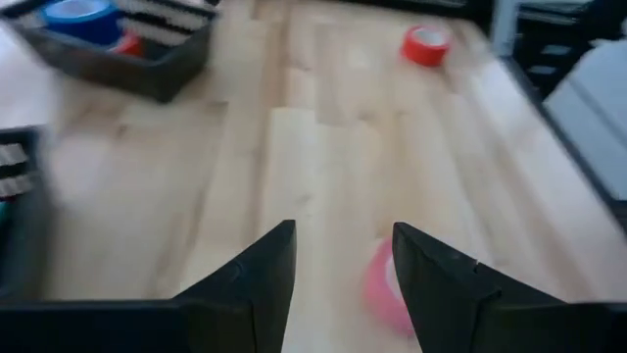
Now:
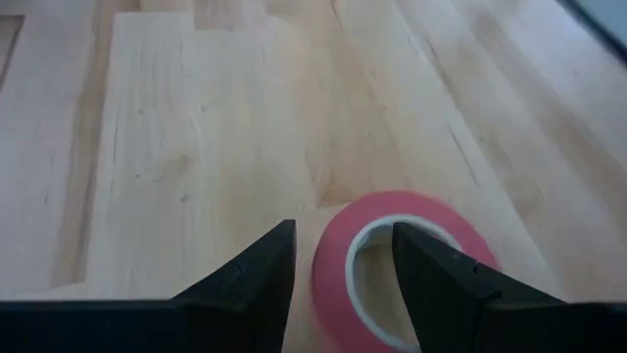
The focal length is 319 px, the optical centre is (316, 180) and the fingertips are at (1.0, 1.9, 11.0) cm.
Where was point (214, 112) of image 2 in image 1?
[323, 173]
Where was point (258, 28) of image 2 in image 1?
[351, 127]
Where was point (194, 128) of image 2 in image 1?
[312, 181]
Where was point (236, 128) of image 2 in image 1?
[335, 185]
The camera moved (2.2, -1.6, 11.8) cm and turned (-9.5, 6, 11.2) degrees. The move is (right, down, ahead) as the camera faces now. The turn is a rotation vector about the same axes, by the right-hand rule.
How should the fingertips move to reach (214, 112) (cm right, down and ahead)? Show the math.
In image 1: (323, 173)
Lens distortion: small
Corrected for the turn = (323, 173) rotated by (9.5, -6, -11.2) degrees = (283, 122)
Shift in x = 283 − 214 = 69 px
Pixels from centre = 283 − 316 = -33 px
Depth = (focal length × move right − pixels from centre × move ahead) / shift = (319 × 2.2 − (-33) × 11.8) / 69 = (701.8 − (-389.4)) / 69 = 1091.2 / 69 = 15.8 cm
Right of the camera = (x − centre x) × depth / focal length = (214 − 316) × 15.8 / 319 = -5.1 cm
Down from the camera = (y − centre y) × depth / focal length = (112 − 180) × 15.8 / 319 = -3.4 cm
From the fingertips = (right, down, depth) − fingertips = (-5.1, -3.4, 15.8) − (1.0, 1.9, 11.0) = (-6.1, -5.3, 4.8) cm
Between the fingers? no
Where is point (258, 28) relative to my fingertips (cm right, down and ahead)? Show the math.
In image 1: (351, 127)
Lens distortion: small
Corrected for the turn = (351, 127) rotated by (9.5, -6, -11.2) degrees = (302, 68)
Shift in x = 302 − 258 = 44 px
Pixels from centre = 302 − 316 = -14 px
Depth = (focal length × move right − pixels from centre × move ahead) / shift = (319 × 2.2 − (-14) × 11.8) / 44 = (701.8 − (-165.2)) / 44 = 867 / 44 = 19.7 cm
Right of the camera = (x − centre x) × depth / focal length = (258 − 316) × 19.7 / 319 = -3.6 cm
Down from the camera = (y − centre y) × depth / focal length = (28 − 180) × 19.7 / 319 = -9.4 cm
From the fingertips = (right, down, depth) − fingertips = (-3.6, -9.4, 19.7) − (1.0, 1.9, 11.0) = (-4.6, -11.3, 8.7) cm
Between the fingers? no
